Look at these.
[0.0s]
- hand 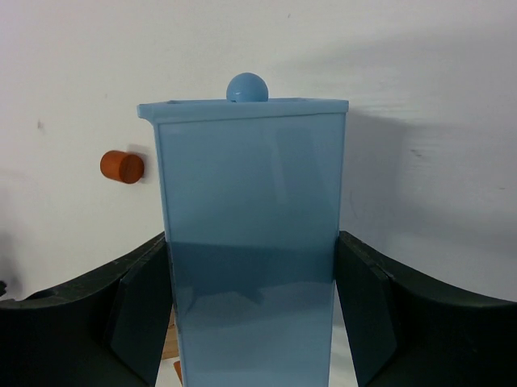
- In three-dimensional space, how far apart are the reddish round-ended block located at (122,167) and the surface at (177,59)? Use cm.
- about 11.0 cm
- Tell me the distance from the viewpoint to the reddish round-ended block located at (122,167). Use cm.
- about 29.3 cm
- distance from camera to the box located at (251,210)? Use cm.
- about 12.0 cm
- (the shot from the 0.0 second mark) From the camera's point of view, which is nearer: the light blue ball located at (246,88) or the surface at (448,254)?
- the light blue ball located at (246,88)
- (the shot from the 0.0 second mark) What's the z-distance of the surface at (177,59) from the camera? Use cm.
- about 28.0 cm
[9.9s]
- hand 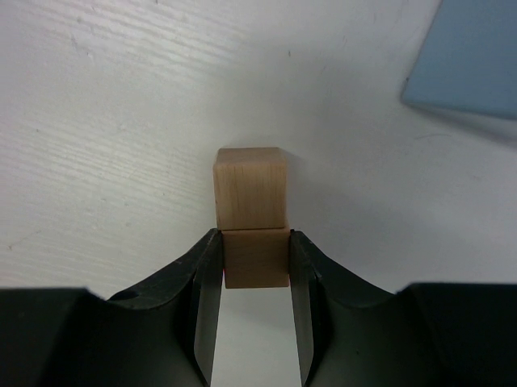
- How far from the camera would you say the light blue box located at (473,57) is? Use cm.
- about 14.4 cm
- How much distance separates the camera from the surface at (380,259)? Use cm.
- about 17.9 cm
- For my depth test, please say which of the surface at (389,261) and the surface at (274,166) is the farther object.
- the surface at (389,261)
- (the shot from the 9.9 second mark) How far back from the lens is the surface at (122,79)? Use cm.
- about 14.0 cm
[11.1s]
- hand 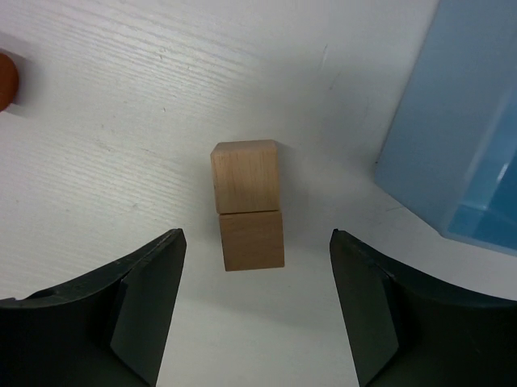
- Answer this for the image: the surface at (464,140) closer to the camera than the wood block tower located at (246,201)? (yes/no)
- yes
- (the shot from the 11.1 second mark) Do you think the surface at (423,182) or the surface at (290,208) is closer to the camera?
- the surface at (423,182)
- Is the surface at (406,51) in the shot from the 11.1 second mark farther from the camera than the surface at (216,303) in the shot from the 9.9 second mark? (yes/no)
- yes
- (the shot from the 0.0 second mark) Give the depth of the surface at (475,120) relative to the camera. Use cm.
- about 17.8 cm
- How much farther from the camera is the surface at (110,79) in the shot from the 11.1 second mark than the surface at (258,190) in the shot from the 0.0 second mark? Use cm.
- 3.8 cm
